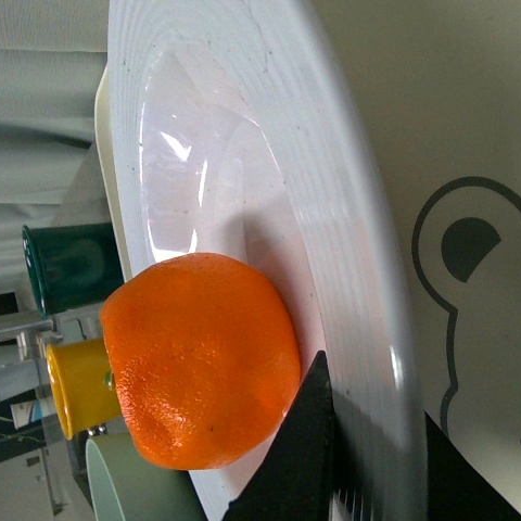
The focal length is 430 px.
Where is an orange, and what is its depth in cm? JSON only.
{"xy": [202, 344], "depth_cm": 12.3}
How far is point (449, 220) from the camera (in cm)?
10.7
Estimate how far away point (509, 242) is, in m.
0.096
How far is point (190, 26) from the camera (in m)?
0.106
